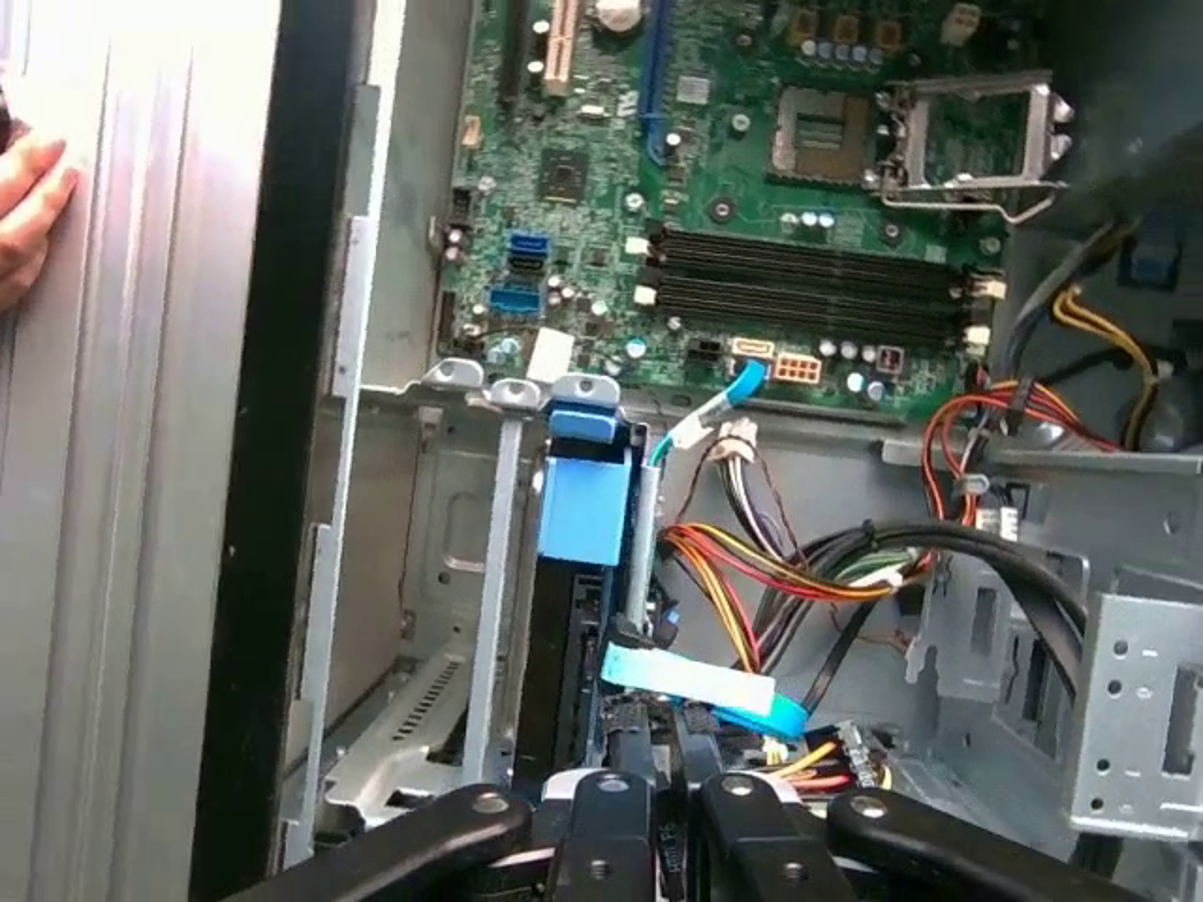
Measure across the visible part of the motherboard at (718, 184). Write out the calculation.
Real size ≈ 24.5 cm
Opposite edges: (457, 157), (1007, 214)
Size in pixels = √((1007 - 457)² + (214 - 157)²) = 553 px
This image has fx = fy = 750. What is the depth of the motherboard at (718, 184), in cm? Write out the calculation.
Depth = focal length × real size / size in pixels = 750 × 24.5 / 553 = 33.2 cm
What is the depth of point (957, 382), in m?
0.331
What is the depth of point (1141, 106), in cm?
25.8
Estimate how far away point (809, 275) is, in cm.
32.5
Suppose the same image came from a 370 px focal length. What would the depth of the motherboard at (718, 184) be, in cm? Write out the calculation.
Depth = focal length × real size / size in pixels = 370 × 24.5 / 553 = 16.4 cm
